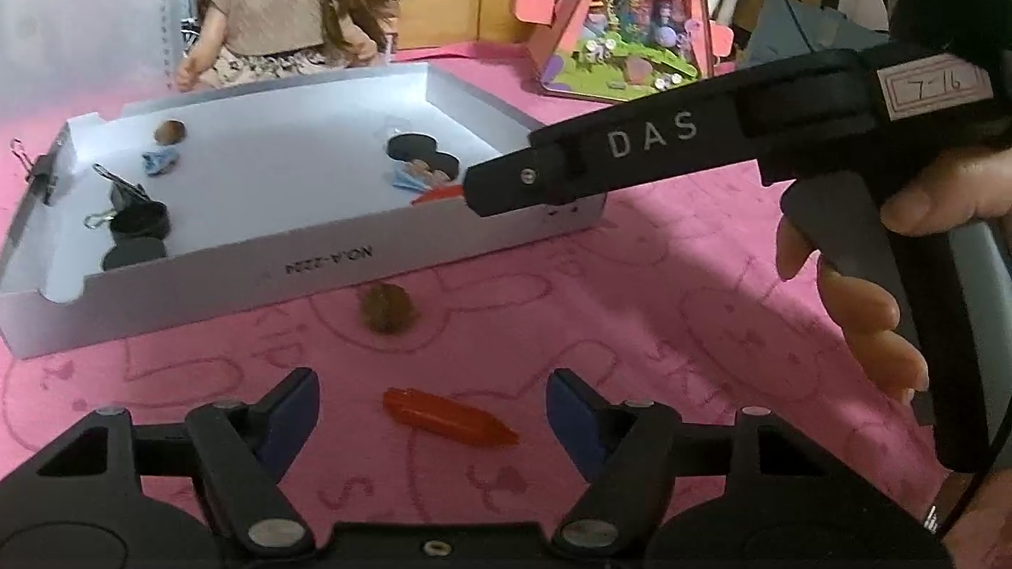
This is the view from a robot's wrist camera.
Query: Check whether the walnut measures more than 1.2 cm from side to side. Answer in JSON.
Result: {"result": true}
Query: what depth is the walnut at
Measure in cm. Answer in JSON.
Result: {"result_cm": 20.5}
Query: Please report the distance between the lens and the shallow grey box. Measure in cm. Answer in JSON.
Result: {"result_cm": 19.8}
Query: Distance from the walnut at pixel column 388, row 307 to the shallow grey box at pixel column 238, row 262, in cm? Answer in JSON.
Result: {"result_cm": 6.1}
